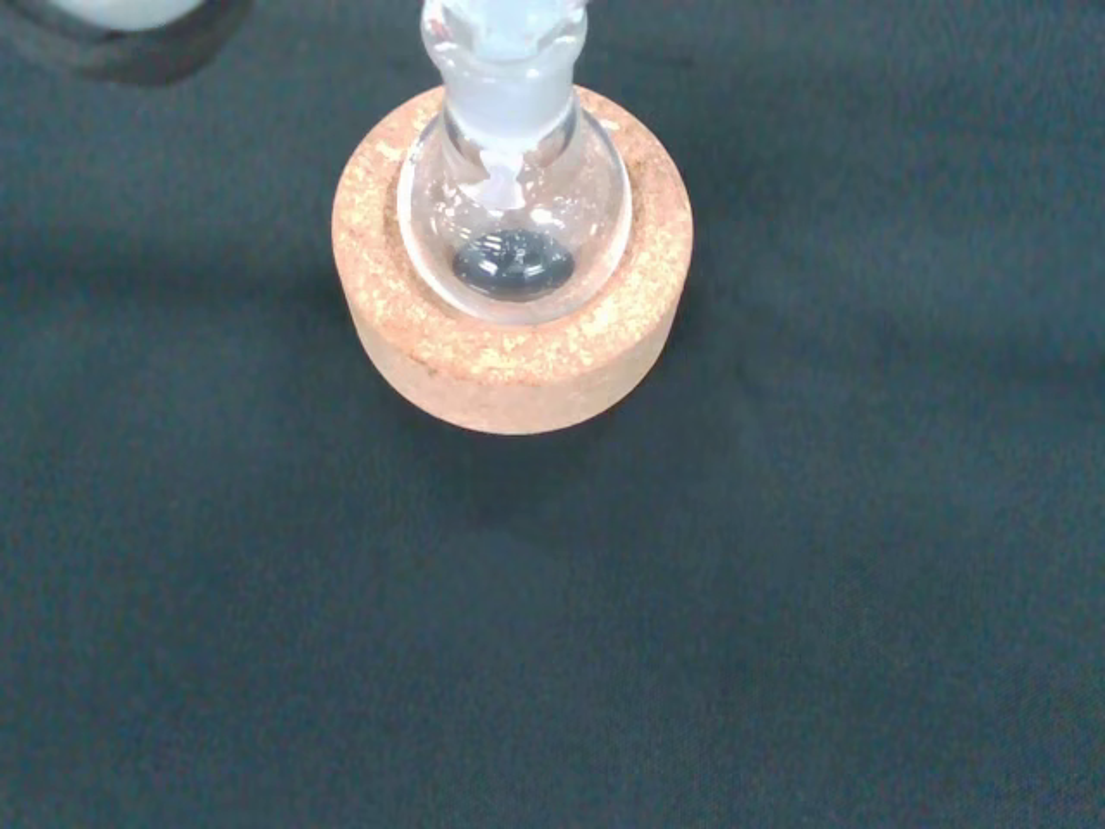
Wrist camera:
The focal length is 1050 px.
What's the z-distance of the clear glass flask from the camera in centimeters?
20.9

